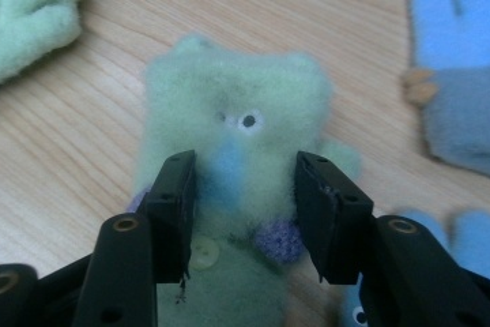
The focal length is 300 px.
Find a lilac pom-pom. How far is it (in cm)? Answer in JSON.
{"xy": [276, 235], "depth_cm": 8.6}
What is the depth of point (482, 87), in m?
0.12
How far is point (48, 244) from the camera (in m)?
0.11
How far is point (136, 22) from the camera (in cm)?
14.9
